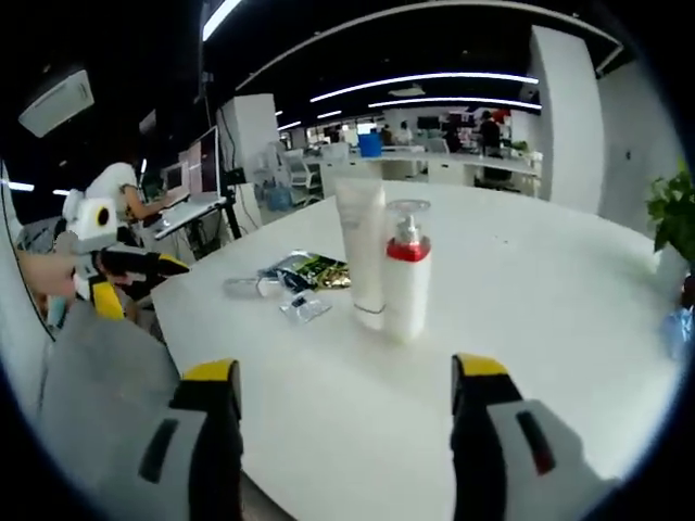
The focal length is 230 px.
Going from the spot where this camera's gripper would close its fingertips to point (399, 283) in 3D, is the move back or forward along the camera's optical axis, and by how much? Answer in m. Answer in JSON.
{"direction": "forward", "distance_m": 0.087}

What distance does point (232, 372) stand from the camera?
8.5cm

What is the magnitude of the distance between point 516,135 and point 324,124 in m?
4.765

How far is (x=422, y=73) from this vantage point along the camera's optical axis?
3278 millimetres

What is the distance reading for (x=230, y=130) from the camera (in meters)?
3.802

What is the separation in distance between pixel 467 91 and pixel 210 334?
6.205 m

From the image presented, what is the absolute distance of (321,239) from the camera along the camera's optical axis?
0.570 m

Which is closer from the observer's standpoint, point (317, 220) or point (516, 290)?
point (516, 290)

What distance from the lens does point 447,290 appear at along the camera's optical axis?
1.083 feet

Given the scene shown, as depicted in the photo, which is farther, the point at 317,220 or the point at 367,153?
the point at 367,153

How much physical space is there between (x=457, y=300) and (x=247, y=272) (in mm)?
416

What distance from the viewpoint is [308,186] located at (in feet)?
10.887

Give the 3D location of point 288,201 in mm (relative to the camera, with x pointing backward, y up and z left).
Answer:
(-3603, 954, 952)

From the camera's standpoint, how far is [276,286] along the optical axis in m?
0.386

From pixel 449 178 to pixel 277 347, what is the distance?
2330mm

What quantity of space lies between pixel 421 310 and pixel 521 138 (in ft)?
19.478

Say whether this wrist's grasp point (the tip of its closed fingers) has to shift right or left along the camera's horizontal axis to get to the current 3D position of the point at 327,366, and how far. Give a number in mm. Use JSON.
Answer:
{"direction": "left", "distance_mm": 33}

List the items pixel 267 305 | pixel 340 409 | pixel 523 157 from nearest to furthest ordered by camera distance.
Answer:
pixel 340 409 → pixel 267 305 → pixel 523 157

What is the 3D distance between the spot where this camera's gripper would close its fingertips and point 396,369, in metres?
0.127

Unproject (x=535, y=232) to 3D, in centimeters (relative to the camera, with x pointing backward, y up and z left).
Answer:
(-45.4, 7.1, -51.6)

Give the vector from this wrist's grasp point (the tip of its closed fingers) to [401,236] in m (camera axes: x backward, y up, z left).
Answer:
(-0.075, 0.076, -0.039)

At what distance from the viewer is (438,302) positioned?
311 millimetres

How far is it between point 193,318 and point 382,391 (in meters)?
0.346

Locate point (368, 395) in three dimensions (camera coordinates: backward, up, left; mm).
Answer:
(-202, -140, -23)

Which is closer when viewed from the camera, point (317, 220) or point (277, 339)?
point (277, 339)

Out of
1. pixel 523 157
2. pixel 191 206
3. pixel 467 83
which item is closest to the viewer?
pixel 191 206

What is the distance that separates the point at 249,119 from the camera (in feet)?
12.268
